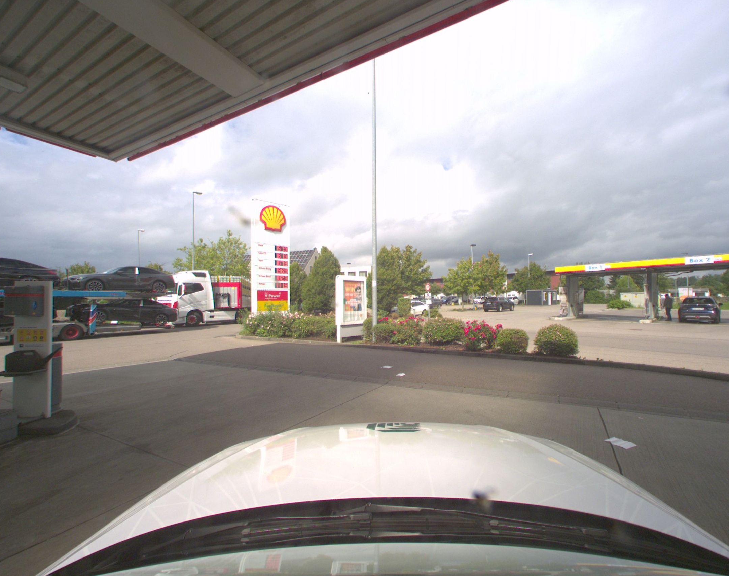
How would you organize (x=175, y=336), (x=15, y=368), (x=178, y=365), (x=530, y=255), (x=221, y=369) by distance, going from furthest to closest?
(x=530, y=255), (x=175, y=336), (x=178, y=365), (x=221, y=369), (x=15, y=368)

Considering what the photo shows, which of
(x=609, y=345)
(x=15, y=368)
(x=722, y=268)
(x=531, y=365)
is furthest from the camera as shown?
(x=722, y=268)

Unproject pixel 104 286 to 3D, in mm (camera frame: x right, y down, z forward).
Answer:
(-12783, -30, 17233)

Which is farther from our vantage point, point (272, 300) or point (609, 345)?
point (272, 300)

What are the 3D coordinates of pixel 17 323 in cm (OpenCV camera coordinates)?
(-446, 46, 457)

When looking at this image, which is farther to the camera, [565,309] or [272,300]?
[565,309]

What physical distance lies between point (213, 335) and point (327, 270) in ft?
59.0

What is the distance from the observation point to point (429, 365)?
25.2 feet

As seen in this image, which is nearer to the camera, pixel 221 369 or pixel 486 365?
pixel 486 365

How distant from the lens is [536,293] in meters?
47.3

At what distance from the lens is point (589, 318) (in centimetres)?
2342

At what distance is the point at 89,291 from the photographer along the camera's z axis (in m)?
16.7

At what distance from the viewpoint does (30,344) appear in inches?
180

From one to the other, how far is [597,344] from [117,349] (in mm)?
17780

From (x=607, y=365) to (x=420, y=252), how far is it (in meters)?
25.3

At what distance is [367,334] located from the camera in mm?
13061

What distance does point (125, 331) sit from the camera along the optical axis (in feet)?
58.7

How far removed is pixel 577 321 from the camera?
802 inches

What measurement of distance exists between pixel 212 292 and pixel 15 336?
20774 millimetres

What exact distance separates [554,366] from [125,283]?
66.0 feet

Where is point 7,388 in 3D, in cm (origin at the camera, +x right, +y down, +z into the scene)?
(-417, 117, 414)

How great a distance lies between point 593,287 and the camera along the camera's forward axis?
220ft

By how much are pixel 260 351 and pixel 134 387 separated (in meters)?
4.60
